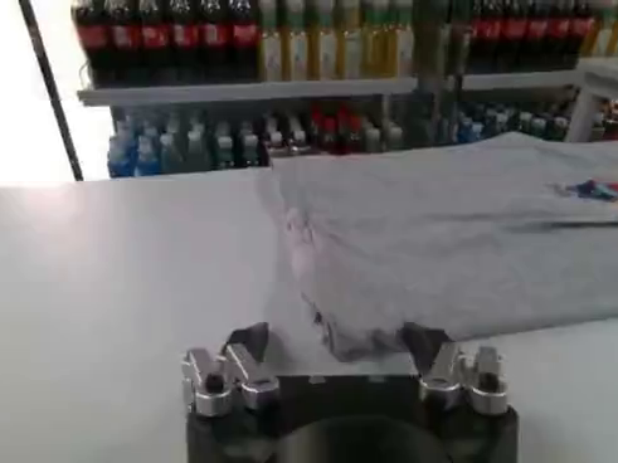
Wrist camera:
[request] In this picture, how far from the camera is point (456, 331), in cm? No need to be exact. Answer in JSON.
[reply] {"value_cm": 23}
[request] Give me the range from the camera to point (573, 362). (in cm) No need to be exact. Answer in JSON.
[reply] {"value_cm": 21}
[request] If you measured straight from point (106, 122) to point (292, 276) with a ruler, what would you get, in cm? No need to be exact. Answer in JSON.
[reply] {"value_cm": 155}
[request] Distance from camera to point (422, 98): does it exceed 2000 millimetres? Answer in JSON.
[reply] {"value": false}
